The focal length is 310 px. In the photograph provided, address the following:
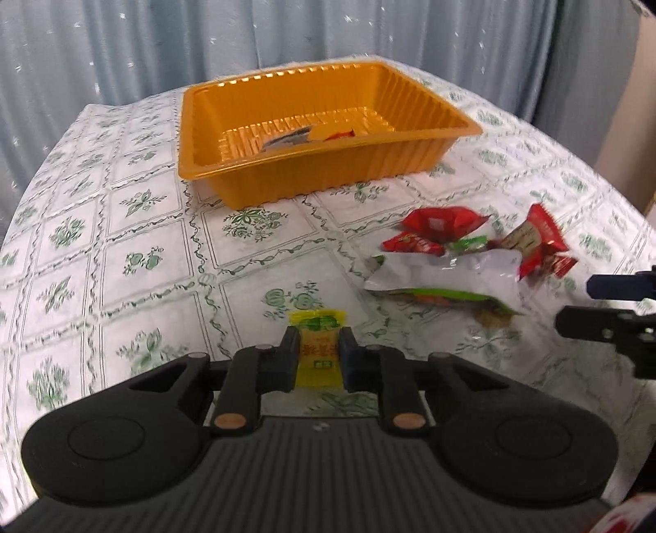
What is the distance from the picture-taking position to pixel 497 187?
0.284 meters

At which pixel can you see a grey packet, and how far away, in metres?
(287, 138), 0.213 metres

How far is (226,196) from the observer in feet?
0.778

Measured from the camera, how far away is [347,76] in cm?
35.6

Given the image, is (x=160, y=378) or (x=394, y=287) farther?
(x=394, y=287)

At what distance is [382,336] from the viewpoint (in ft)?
0.589

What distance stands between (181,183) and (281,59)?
0.567 m

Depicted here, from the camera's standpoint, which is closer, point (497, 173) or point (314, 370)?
point (314, 370)

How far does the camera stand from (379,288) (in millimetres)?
185

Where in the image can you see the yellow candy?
(319, 349)

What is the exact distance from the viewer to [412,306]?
0.193m

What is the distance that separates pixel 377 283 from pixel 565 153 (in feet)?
1.463

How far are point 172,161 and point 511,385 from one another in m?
0.360

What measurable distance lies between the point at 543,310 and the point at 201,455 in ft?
0.769

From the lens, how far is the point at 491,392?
0.065 meters

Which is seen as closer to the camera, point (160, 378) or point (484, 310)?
point (160, 378)

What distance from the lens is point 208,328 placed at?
183 mm

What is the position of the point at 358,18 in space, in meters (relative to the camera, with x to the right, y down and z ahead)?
(0.100, -0.632, 0.617)

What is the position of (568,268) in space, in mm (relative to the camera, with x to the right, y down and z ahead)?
(189, 7, 175)

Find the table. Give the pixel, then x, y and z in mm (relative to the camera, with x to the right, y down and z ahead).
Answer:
(123, 246), at (-174, -11, 231)
